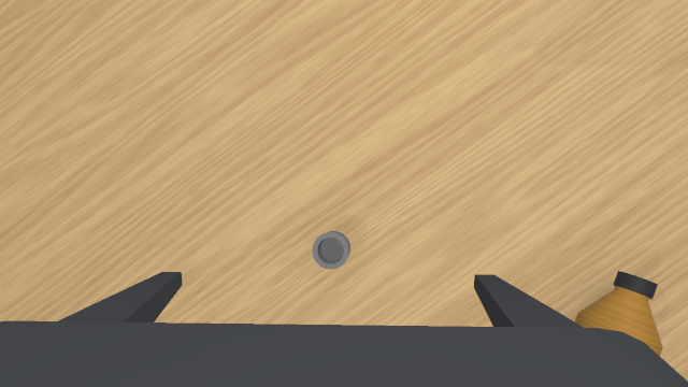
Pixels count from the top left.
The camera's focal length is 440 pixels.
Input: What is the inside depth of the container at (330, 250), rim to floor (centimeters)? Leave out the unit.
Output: 2.7
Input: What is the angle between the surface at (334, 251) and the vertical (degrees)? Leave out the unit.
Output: 90
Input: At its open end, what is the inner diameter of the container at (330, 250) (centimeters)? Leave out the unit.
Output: 2.4
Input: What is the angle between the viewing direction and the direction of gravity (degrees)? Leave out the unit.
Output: 4
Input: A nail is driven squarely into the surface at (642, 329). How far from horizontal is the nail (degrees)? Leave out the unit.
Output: 57
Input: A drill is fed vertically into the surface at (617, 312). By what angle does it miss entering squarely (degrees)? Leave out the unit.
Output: 51
